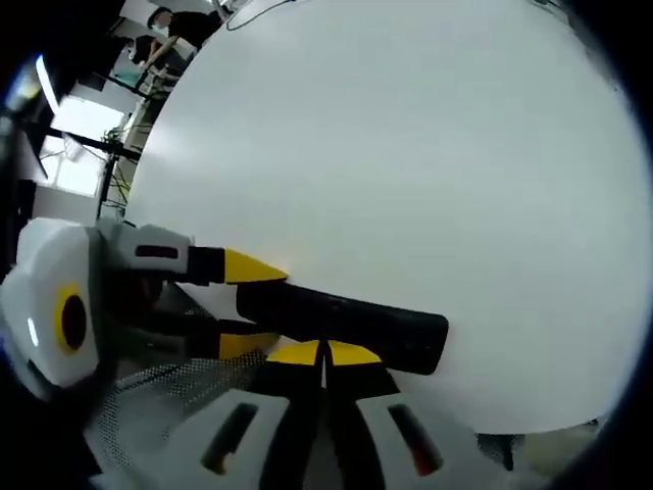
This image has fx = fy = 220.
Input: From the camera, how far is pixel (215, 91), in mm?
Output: ~264 millimeters.
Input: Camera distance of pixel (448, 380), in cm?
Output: ~10.2 centimeters.
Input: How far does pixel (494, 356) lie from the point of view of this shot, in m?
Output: ~0.091 meters.
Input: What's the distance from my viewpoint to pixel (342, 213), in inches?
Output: ~5.7 inches.
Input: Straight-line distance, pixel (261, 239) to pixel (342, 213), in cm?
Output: ~7.3 centimeters.
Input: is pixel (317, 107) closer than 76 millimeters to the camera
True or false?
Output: False.
